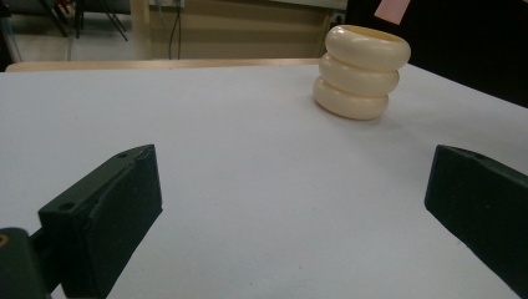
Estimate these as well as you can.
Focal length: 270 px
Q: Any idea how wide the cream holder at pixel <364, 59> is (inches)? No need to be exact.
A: 4 inches
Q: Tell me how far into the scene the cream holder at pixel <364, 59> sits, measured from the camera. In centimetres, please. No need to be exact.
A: The depth is 31 centimetres.
